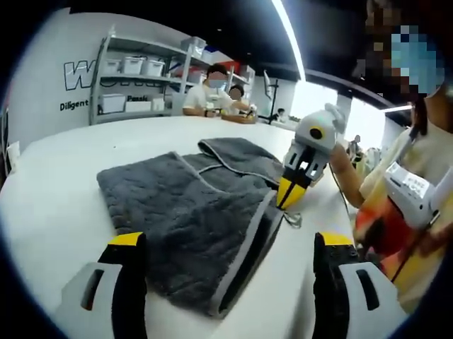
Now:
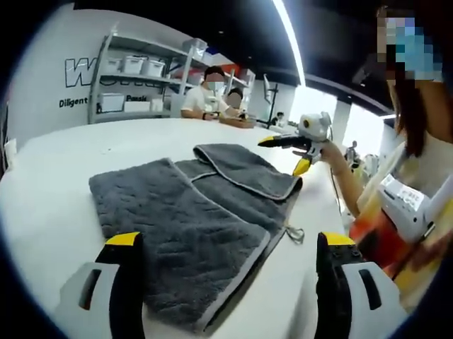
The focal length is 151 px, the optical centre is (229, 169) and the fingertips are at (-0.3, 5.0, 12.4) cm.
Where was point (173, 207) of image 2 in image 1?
[181, 197]
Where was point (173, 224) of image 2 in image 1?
[181, 212]
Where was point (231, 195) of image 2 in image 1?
[236, 185]
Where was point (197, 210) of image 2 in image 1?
[204, 199]
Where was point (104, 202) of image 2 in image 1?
[114, 194]
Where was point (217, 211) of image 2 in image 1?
[223, 199]
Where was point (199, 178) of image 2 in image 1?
[206, 170]
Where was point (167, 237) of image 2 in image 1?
[176, 224]
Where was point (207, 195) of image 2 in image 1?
[213, 186]
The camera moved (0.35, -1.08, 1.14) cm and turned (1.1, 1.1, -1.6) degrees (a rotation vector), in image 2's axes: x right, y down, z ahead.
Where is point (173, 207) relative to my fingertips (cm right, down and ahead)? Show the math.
Same point in image 1: (181, 197)
Lens distortion: small
Without the rotation = (181, 197) rotated by (-1.1, -1.1, 1.6) degrees = (177, 199)
Parallax in y = 199 − 207 = -8 px, too small to triangulate
Depth ≈ 19.1 cm
Right of the camera ≈ -7.6 cm
Down from the camera ≈ 5.1 cm
From the fingertips = (right, down, depth) − fingertips = (-7.6, 5.1, 19.1) − (-0.3, 5.0, 12.4) = (-7.3, 0.1, 6.7) cm
Would the fingertips close on that exact spot? no
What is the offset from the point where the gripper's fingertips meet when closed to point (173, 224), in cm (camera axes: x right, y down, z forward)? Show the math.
Same point in image 1: (181, 212)
Lens distortion: too large to triangulate
Depth ≈ 16.0 cm
Right of the camera ≈ -6.6 cm
Down from the camera ≈ 6.4 cm
From the fingertips = (right, down, depth) − fingertips = (-6.6, 6.4, 16.0) − (-0.3, 5.0, 12.4) = (-6.3, 1.4, 3.6) cm
Would the fingertips close on that exact spot? no
